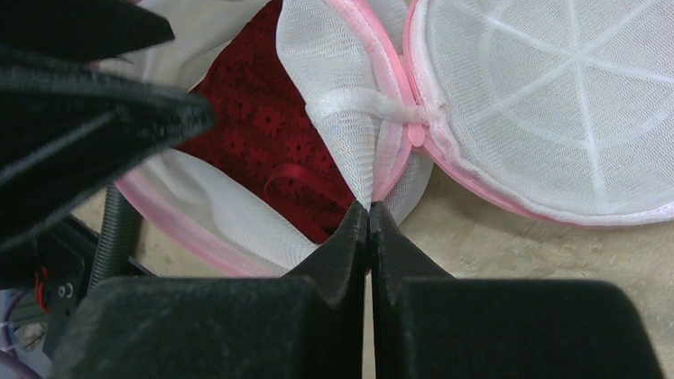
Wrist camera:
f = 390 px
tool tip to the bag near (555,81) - 113 millimetres
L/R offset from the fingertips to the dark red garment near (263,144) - Left 57 millimetres
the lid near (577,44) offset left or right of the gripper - Right 99 millimetres
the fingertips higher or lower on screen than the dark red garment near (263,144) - Lower
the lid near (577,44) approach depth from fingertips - 81 millimetres
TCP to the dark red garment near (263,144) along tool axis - 58 millimetres
